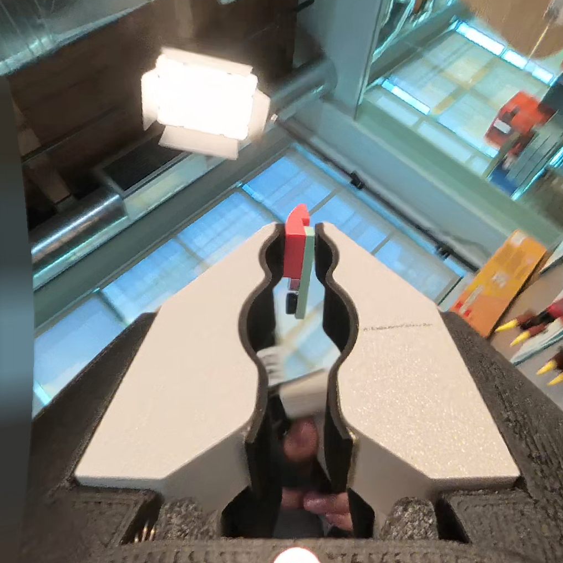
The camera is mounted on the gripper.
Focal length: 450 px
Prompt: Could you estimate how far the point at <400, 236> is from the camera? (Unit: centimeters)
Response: 398.9 cm

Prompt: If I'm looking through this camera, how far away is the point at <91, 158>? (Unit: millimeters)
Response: 3500 mm

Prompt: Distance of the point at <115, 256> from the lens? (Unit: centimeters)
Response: 366.2 cm

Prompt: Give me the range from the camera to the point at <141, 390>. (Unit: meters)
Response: 0.080 m

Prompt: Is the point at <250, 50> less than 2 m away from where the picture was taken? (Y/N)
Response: N

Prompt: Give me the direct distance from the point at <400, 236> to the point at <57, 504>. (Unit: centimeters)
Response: 410.4 cm

